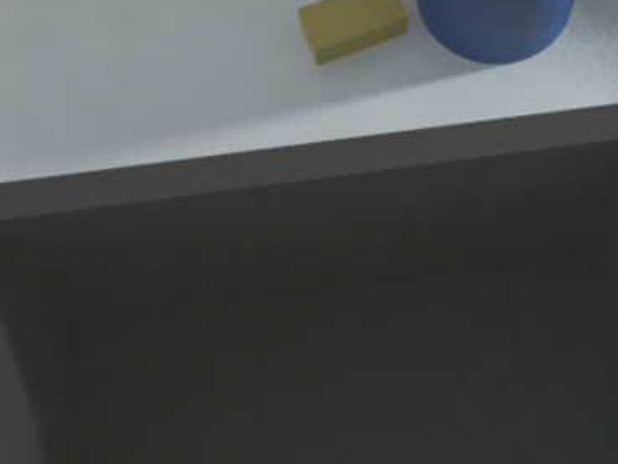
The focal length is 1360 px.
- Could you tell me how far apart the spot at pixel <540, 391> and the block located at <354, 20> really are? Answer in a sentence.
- The estimated distance from the block located at <354, 20> to the spot at pixel <540, 391> is 19.4 centimeters.
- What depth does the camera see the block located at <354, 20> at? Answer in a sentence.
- The camera is separated from the block located at <354, 20> by 64.4 centimeters.
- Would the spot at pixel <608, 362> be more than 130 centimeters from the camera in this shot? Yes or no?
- No
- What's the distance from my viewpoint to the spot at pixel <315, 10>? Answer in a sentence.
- Along the camera's viewing axis, the spot at pixel <315, 10> is 64.6 centimeters out.
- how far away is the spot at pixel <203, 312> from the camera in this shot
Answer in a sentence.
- The spot at pixel <203, 312> is at a depth of 62.8 centimeters.
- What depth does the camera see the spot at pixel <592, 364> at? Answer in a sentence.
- The camera depth at the spot at pixel <592, 364> is 61.1 centimeters.
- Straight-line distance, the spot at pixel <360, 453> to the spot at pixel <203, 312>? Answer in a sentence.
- Measured point to point, the spot at pixel <360, 453> and the spot at pixel <203, 312> are 9.6 centimeters apart.
